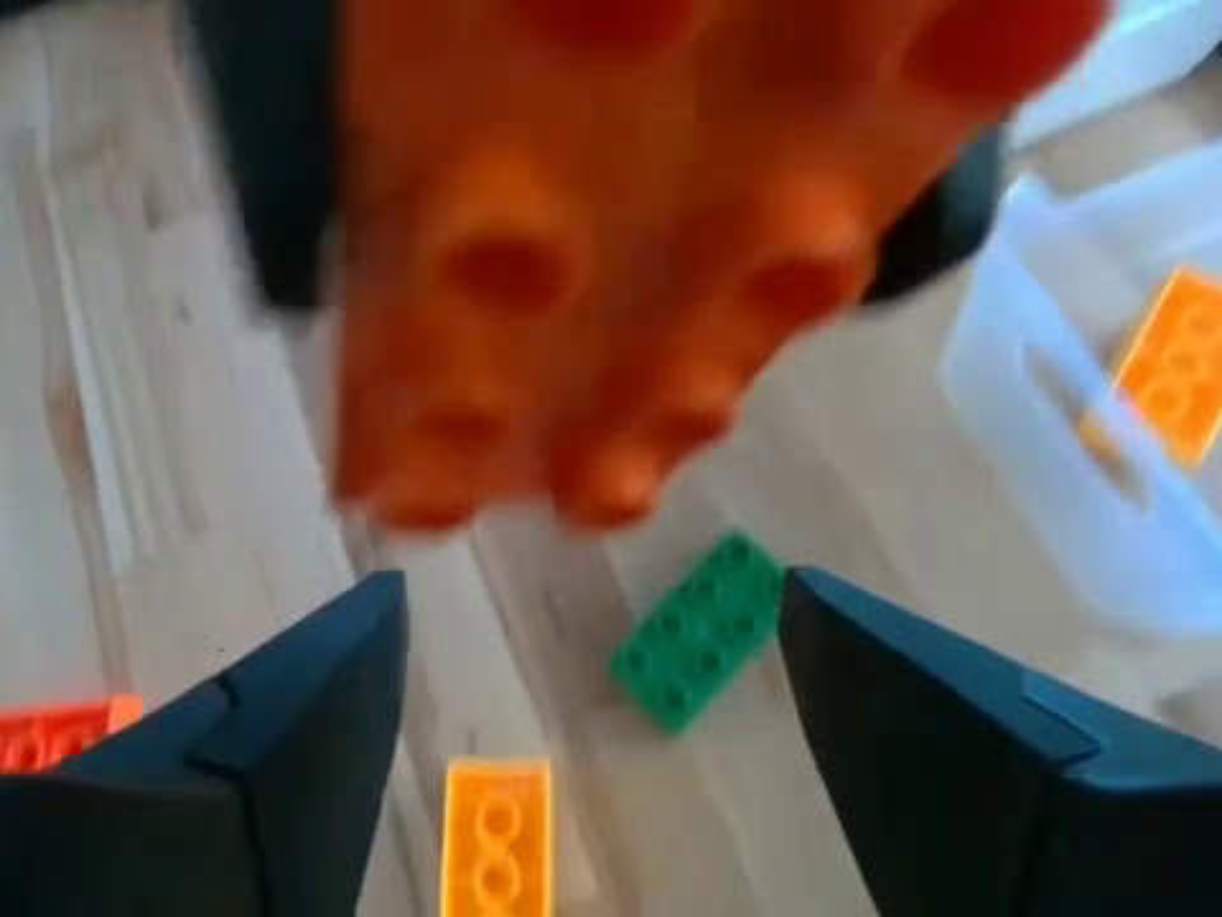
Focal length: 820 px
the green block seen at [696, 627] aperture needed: 0.03 metres
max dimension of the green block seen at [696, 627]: 0.06 metres
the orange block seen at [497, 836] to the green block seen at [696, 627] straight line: 0.09 metres
